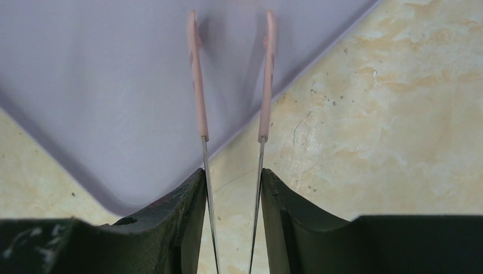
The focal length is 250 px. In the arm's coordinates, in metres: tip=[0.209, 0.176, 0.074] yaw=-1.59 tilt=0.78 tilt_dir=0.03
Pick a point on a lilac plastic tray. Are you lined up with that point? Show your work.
Lilac plastic tray: at (96, 88)
Going straight down, the gripper lands at: (240, 156)
Error right in the image ≈ -0.120 m
Error up in the image ≈ 0.057 m
Image right, in the arm's axes = (cos(yaw), sin(yaw)) = (cos(-1.59), sin(-1.59)) = (-0.019, -1.000)
Image up, in the arm's axes = (-sin(yaw), cos(yaw)) = (1.000, -0.019)
Move = error right · image right + error up · image up = -0.120 · (-0.019, -1.000) + 0.057 · (1.000, -0.019) = (0.059, 0.119) m
New position = tip + move = (0.209, 0.176) + (0.059, 0.119) = (0.268, 0.295) m
Distance to move = √(0.059² + 0.119²) = 0.133 m
Lined up (within 0.02 m)? 0.133 ≥ 0.02, so no
